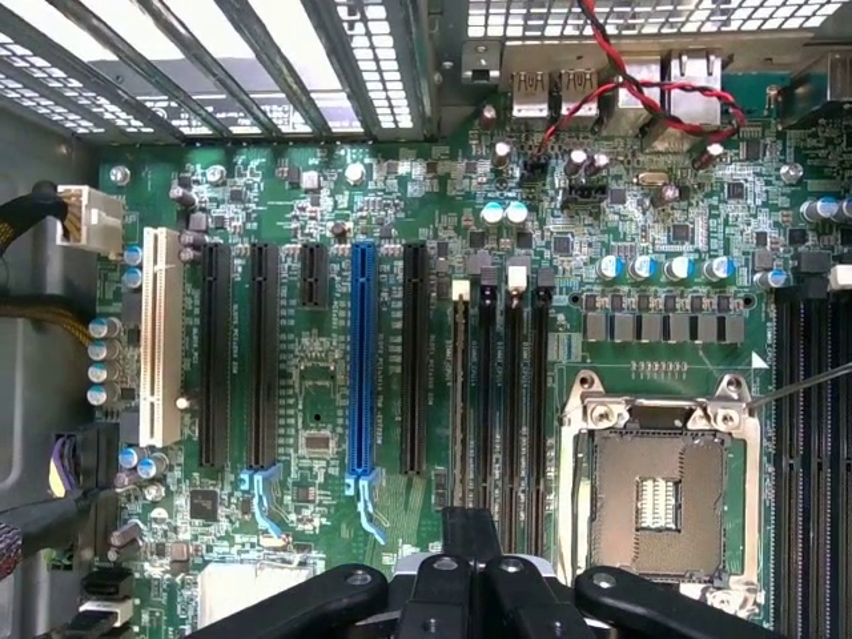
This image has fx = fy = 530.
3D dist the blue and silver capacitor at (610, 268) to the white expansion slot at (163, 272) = 0.172 m
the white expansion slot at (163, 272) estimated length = 0.085 m
